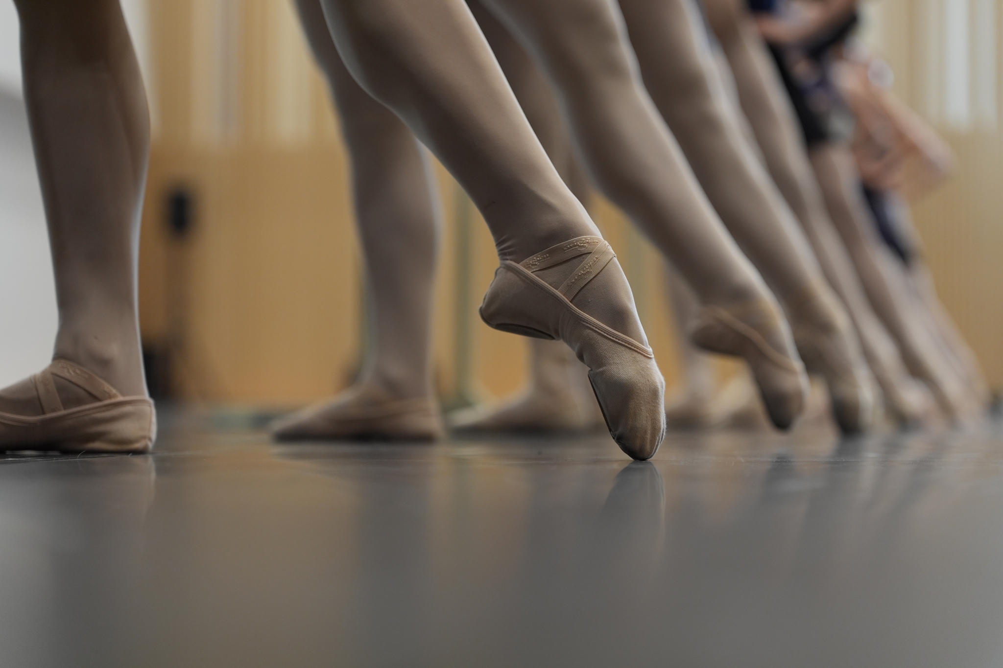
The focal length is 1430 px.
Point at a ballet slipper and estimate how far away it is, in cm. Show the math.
Location: (585, 336)
Edge pixels: (525, 261), (663, 437)
Apparent size = sqrt((663 - 525)**2 + (437 - 261)**2) = 224 px
Actual size ~ 18.0 cm
Depth = focal length * actual size / apparent size = 1430 * 18.0 / 224 = 114.9 cm
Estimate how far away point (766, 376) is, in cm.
155.1
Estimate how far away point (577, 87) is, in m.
1.428
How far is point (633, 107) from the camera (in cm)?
145.5
